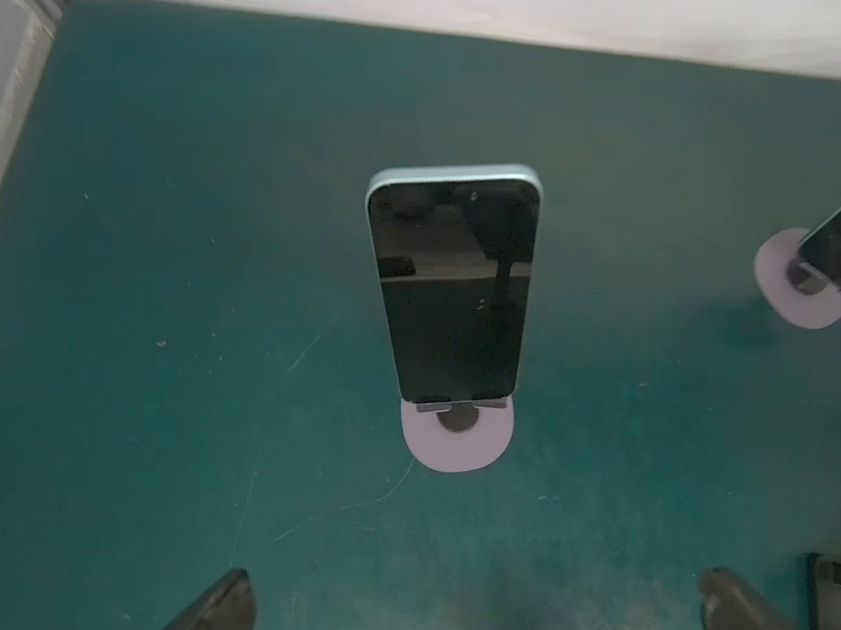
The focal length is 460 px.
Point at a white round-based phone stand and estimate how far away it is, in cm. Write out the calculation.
Location: (449, 450)
Opposite edges: (405, 436), (512, 434)
Apparent span = sqrt((512 - 405)**2 + (436 - 434)**2) = 107 px
Actual span ~ 7.8 cm
Distance from the camera = focal length * actual span / apparent span = 460 * 7.8 / 107 = 33.5 cm
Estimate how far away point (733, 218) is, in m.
0.407
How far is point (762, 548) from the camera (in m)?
0.332
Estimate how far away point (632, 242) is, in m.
0.394
